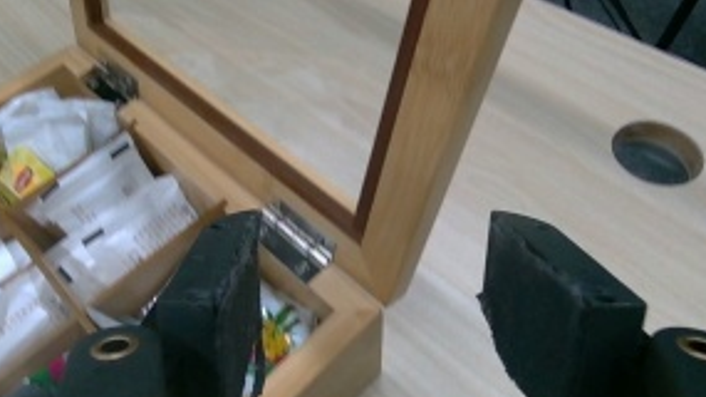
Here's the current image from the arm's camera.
camera to the lid at <248, 11> distance pls -> 42.0 centimeters
The hinge at <298, 246> — how wide is it in reality? -> 1.8 centimeters
